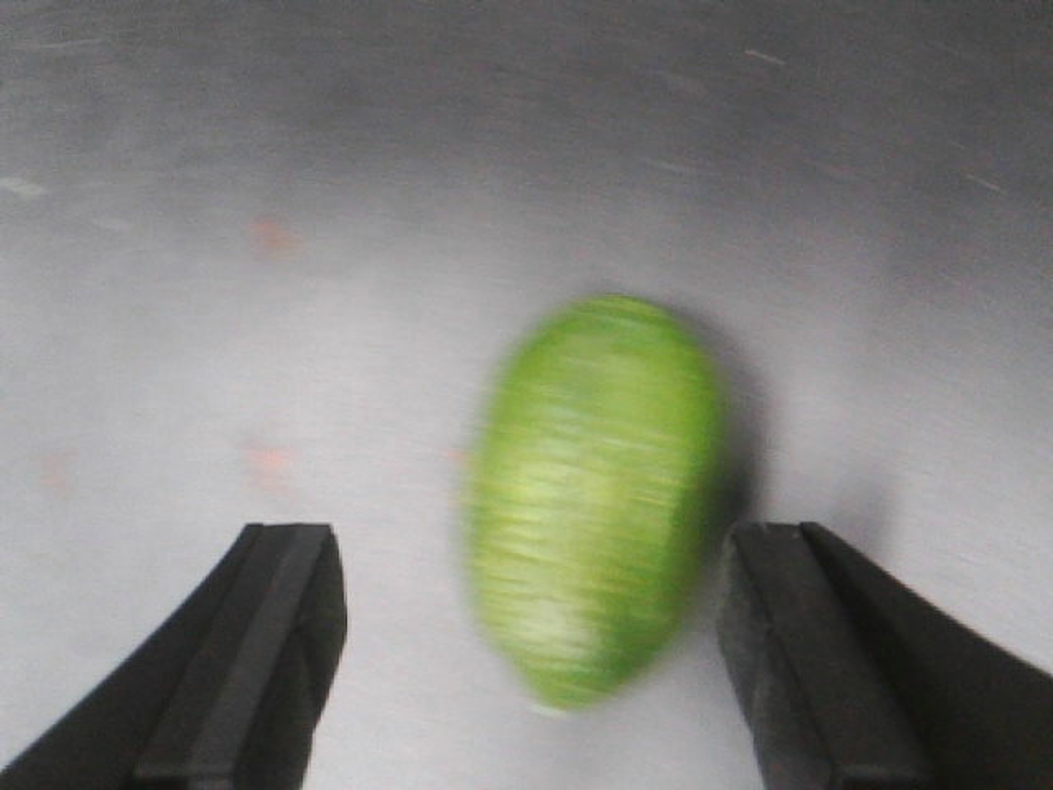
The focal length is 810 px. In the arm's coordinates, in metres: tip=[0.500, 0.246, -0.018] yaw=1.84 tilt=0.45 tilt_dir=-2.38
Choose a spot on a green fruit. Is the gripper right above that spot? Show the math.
Green fruit: at (598, 460)
Where the gripper would land: (554, 537)
Offset right in the image ≈ 0.008 m
Offset up in the image ≈ 0.014 m
Image right, in the arm's axes = (cos(yaw), sin(yaw)) = (cos(1.84), sin(1.84)) = (-0.266, 0.964)
Image up, in the arm's axes = (-sin(yaw), cos(yaw)) = (-0.964, -0.266)
Move = offset right * image right + offset up * image up = 0.008 * (-0.266, 0.964) + 0.014 * (-0.964, -0.266) = (-0.016, 0.004) m
Goal = tip + move = (0.500, 0.246) + (-0.016, 0.004) = (0.484, 0.250) m
Distance to move = sqrt((-0.016)^2 + 0.004^2) = 0.016 m
Lined up (within 0.02 m)? 0.016 < 0.02, so yes
